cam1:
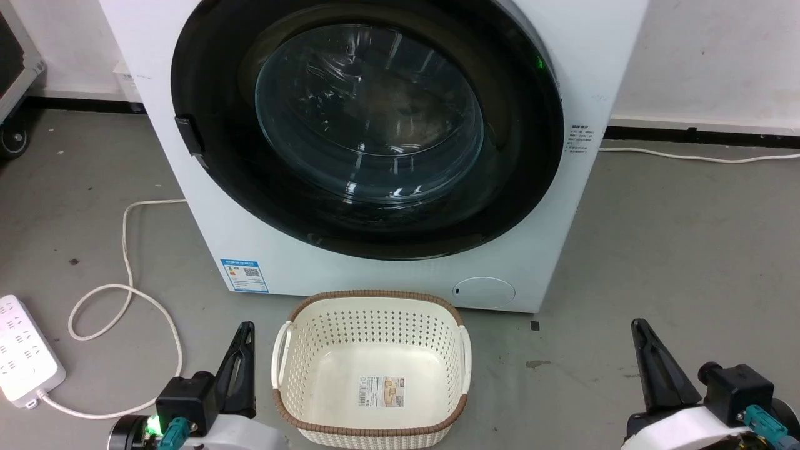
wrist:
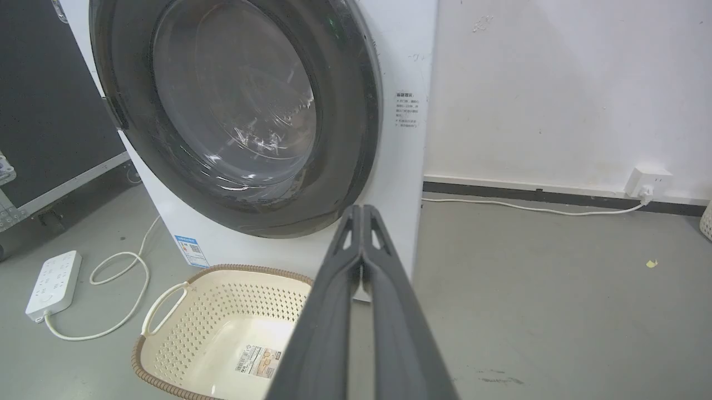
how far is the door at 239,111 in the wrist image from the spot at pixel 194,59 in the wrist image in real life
Just about 4.2 inches.
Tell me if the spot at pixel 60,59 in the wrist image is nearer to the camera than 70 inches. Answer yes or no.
yes
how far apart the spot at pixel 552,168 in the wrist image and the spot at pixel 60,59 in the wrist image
Looks like 66.5 inches.
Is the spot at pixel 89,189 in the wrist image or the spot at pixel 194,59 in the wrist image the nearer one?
I'd say the spot at pixel 194,59 in the wrist image.
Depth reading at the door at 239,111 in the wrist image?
About 19.3 inches from the camera.
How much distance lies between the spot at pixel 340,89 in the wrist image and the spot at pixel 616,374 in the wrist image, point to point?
28.5 inches
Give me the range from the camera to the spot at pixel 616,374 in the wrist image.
It's about 19.4 inches away.
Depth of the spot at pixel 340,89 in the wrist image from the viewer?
The camera is 13.3 inches from the spot at pixel 340,89 in the wrist image.
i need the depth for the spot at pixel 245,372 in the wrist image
Close to 21.0 inches.
